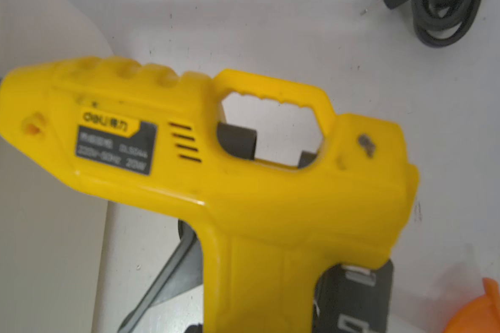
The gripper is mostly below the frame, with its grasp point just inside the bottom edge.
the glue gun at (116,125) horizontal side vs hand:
left
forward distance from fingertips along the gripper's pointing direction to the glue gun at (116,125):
0.2 in
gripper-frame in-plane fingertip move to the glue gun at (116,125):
1.2 in left, 2.5 in up
